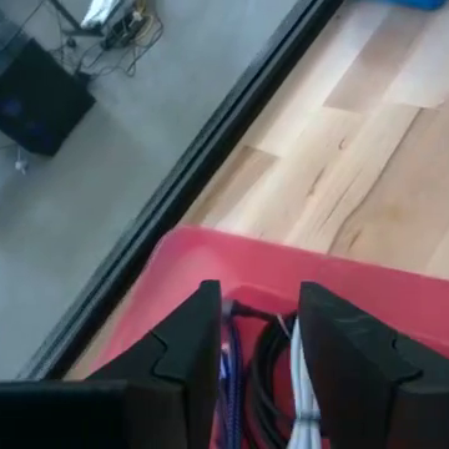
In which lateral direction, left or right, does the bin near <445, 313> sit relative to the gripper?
I'm going with right.

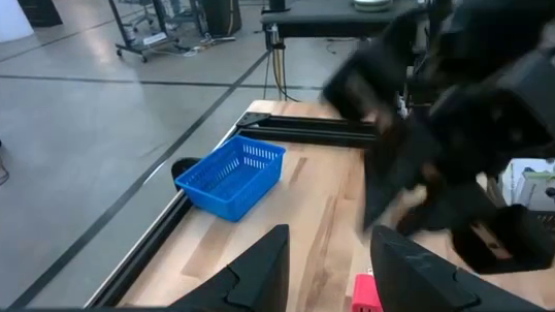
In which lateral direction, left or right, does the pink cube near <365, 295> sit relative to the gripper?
I'm going with right.

